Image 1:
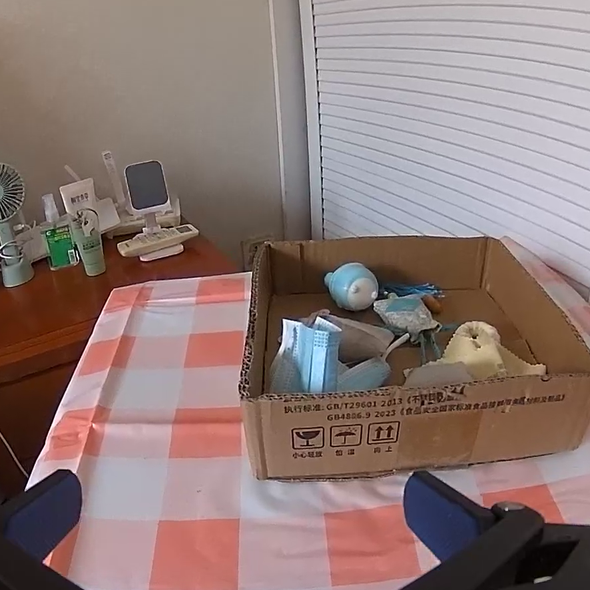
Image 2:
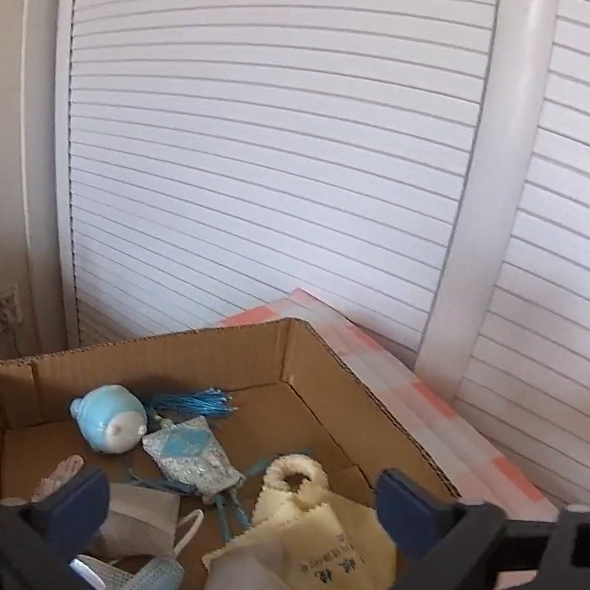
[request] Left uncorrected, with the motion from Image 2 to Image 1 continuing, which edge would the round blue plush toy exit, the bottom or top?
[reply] Top
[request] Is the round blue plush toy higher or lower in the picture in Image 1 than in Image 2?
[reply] Higher
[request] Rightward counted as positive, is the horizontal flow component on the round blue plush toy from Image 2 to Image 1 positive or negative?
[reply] Positive
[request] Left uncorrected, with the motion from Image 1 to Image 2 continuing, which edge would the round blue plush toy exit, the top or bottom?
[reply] Bottom
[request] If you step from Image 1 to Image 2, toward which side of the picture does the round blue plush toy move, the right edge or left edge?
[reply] Left edge
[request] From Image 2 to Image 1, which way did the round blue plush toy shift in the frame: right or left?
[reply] Right
